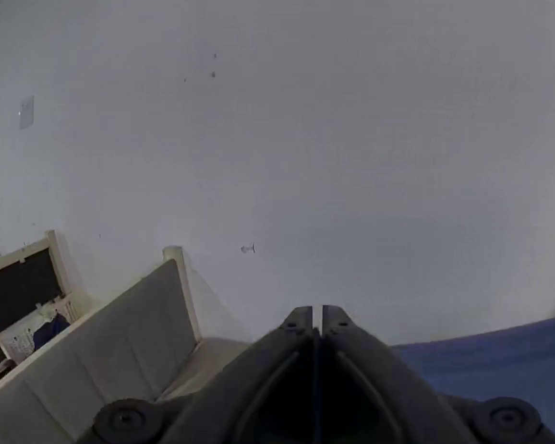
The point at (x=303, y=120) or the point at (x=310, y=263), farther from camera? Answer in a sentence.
That's the point at (x=310, y=263).
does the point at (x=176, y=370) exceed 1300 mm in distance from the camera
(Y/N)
N
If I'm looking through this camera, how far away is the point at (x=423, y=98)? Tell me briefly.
601 mm or so.
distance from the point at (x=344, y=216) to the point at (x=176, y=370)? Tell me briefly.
Around 770 mm.
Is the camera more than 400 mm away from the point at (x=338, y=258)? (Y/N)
Y
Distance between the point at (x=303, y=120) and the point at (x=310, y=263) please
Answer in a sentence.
The distance is about 425 mm.
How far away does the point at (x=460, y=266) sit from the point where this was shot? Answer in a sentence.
It's roughly 710 mm from the lens.
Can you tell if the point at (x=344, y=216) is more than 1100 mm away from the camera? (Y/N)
N
